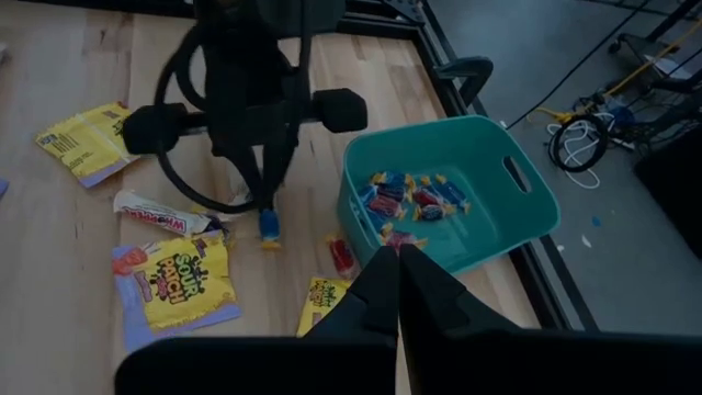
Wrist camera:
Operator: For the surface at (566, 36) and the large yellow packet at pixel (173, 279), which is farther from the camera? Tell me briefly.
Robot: The surface at (566, 36), by depth.
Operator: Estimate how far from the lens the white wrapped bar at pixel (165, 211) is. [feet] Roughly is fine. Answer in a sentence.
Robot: The white wrapped bar at pixel (165, 211) sits about 1 foot away.
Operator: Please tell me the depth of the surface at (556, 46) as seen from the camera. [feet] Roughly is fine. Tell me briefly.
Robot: Maybe 8 feet.
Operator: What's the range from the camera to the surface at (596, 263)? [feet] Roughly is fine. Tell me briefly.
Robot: 5 feet or so.
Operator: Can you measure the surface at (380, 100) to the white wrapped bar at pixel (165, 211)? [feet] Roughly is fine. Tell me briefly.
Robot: Roughly 1 foot.
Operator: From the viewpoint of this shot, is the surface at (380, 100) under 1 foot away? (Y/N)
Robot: N
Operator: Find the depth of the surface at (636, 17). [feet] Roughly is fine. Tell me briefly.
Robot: Approximately 10 feet.
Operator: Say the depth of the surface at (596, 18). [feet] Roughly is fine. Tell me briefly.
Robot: About 10 feet.
